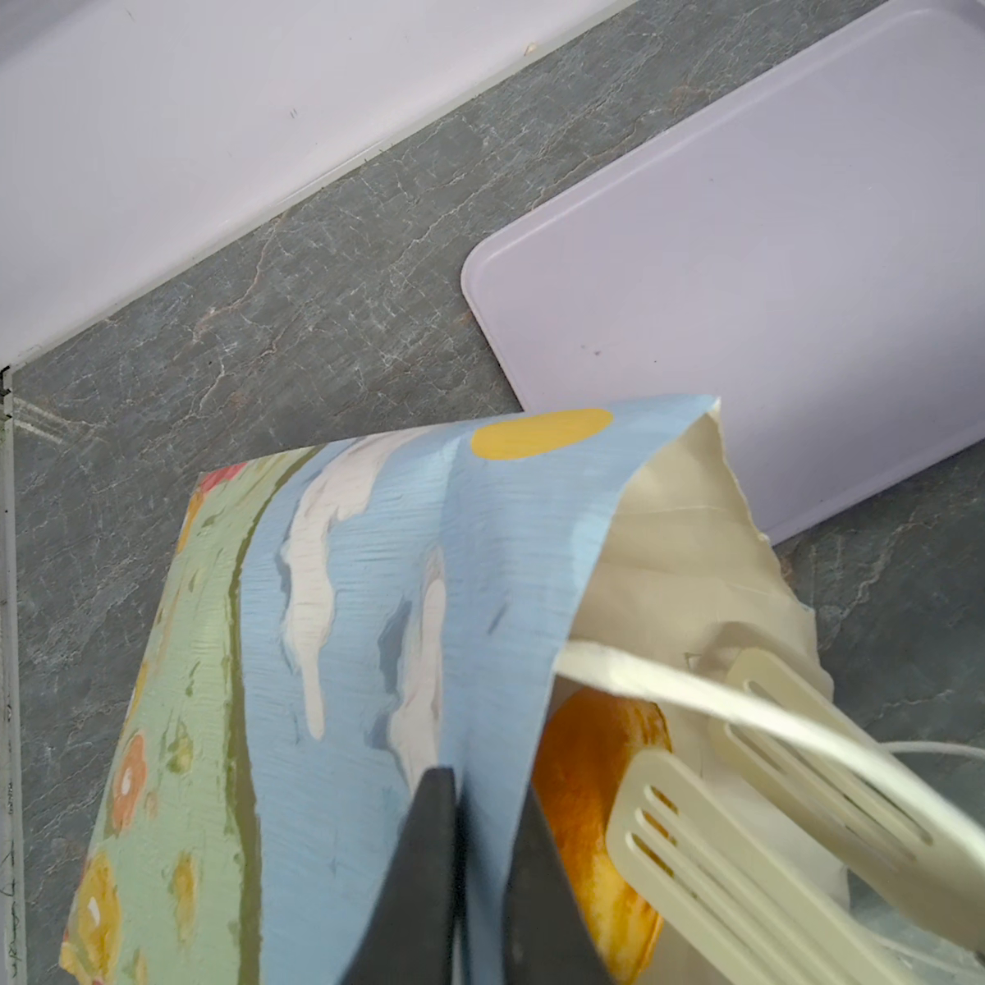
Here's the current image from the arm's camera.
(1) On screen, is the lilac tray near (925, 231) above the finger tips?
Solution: yes
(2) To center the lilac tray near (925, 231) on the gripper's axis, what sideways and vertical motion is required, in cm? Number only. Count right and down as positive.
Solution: 28.1, -6.7
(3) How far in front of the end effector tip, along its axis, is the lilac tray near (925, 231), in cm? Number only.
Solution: 29.4
